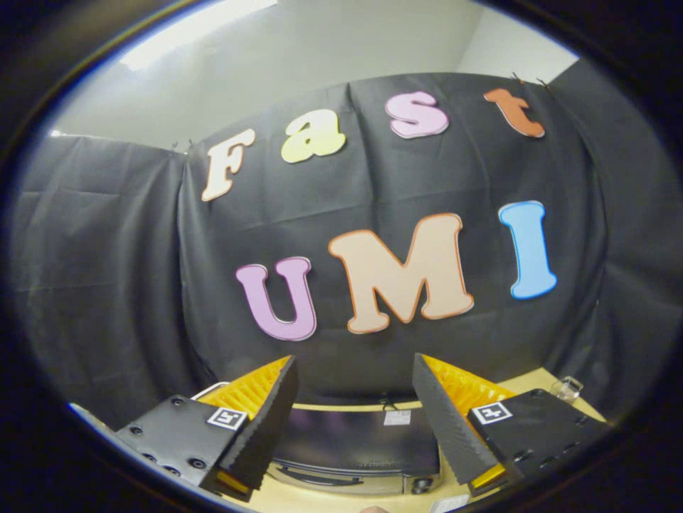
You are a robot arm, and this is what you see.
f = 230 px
**How far does the camera sit from pixel (x=198, y=163)? (Unit: cm) Leave out the unit.**
86.4

**How far off is pixel (x=519, y=220) from whoever took this picture? (Unit: cm) Leave out the unit.**
49.6

**Find the distance between pixel (x=378, y=215) and pixel (x=358, y=310). (Unit: cm) Leave out the unit.**
29.3

**Could you estimate how far pixel (x=468, y=235) is from the camera? (Unit: cm) Leave out the unit.**
53.5

**what depth is pixel (x=488, y=142) at
(Unit: cm) Leave out the unit.**
52.3

**Range to pixel (x=378, y=215)? (Unit: cm) Leave out the unit.**
60.1

